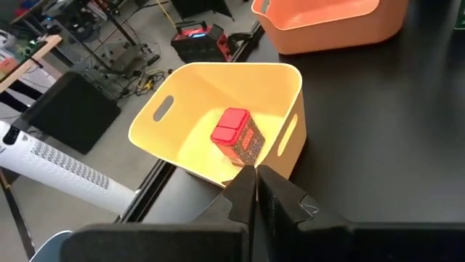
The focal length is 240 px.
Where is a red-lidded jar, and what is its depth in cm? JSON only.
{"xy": [236, 137], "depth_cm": 34.8}
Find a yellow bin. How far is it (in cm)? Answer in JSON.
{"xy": [207, 87], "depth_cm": 47.3}
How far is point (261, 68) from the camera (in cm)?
35.6
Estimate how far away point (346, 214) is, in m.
0.297
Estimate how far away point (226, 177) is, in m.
0.409
